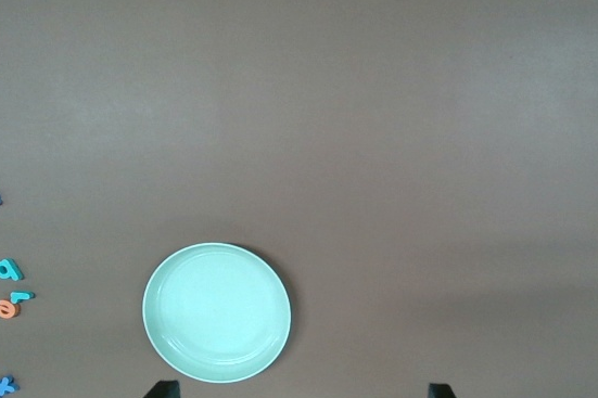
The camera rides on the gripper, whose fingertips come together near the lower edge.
- L/R offset from the gripper to the round mint-green plate at 216,304: left: 5.9 inches
- fingertips to the round mint-green plate at 216,304 along approach axis: 16.1 inches
